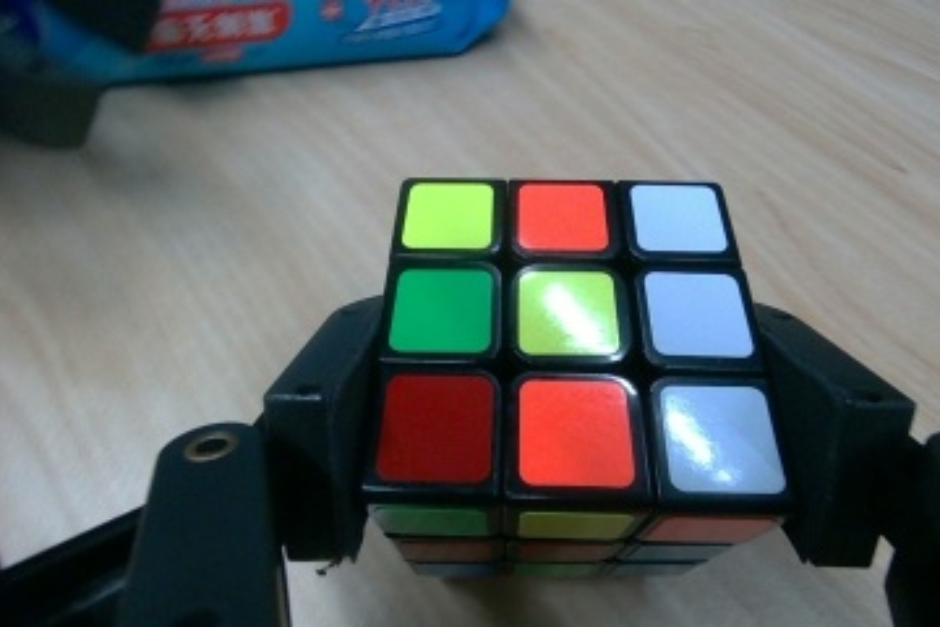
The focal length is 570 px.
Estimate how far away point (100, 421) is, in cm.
13.8
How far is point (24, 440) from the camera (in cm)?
13.4
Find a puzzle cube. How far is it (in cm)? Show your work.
Location: (573, 346)
Endpoints: (377, 378), (766, 378)
Size in pixels = 766 - 377 = 389 px
Actual size ~ 5.4 cm
Depth = focal length * actual size / size in pixels = 570 * 5.4 / 389 = 7.9 cm
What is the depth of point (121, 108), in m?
0.200
